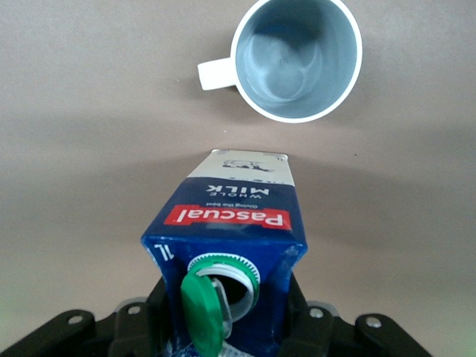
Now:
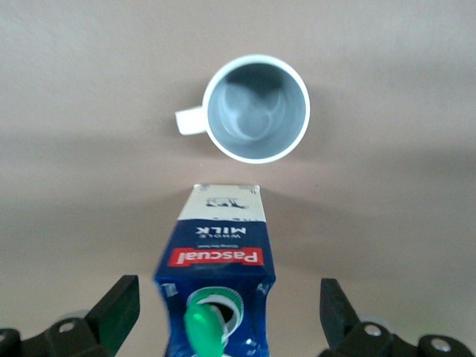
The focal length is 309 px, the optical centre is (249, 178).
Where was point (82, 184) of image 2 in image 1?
[95, 154]
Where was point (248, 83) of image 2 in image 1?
[279, 34]
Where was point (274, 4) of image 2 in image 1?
out of view
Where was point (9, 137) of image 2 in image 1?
[15, 102]
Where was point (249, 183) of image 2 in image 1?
[276, 151]
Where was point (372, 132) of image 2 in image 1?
[423, 91]
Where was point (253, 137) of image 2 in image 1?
[284, 99]
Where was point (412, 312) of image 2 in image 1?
[455, 294]
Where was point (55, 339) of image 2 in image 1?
on the gripper
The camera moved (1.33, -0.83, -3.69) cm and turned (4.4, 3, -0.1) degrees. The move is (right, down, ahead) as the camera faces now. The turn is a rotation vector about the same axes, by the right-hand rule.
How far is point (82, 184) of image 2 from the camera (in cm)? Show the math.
In image 1: (95, 154)
Lens distortion: small
Corrected for the turn = (95, 154) rotated by (-4.4, -3, 0.1) degrees = (75, 177)
Shift in x = 75 - 82 = -7 px, too small to triangulate
Estimated depth ~ 34.3 cm
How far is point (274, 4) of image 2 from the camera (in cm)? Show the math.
In image 1: out of view, so can't triangulate
Estimated depth ~ 30.0 cm
